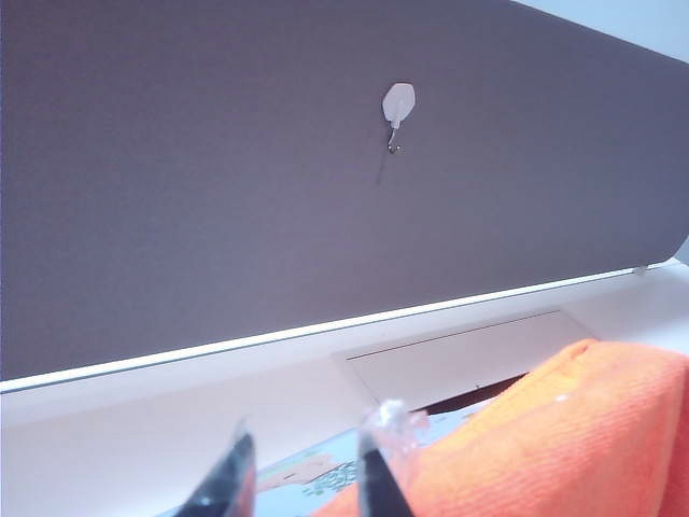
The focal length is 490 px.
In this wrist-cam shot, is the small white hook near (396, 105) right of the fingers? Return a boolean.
true

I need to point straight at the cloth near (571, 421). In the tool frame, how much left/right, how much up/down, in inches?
right by 3.1 and down by 1.8

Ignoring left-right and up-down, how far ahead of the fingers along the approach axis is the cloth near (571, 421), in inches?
2.0

